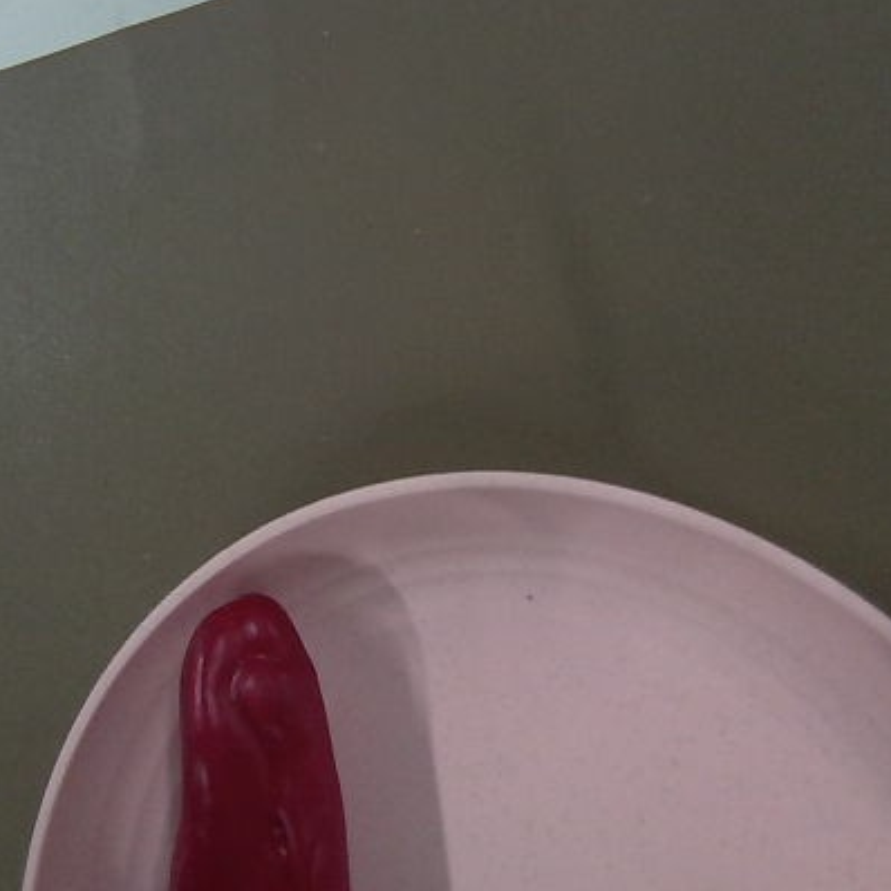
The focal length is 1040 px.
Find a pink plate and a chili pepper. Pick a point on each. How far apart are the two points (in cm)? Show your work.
Pink plate: at (596, 690), depth ≈ 20.7 cm
Chili pepper: at (263, 807), depth ≈ 20.1 cm
Difference in the image plane ≈ 6.9 cm
Depth difference = 20.7 − 20.1 = 0.6 cm
Total distance = √(difference in the image plane² + depth difference²) = √(6.9² + 0.6²) = 6.9 cm
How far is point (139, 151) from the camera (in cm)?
26.8
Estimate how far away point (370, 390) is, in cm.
23.9
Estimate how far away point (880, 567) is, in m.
0.198
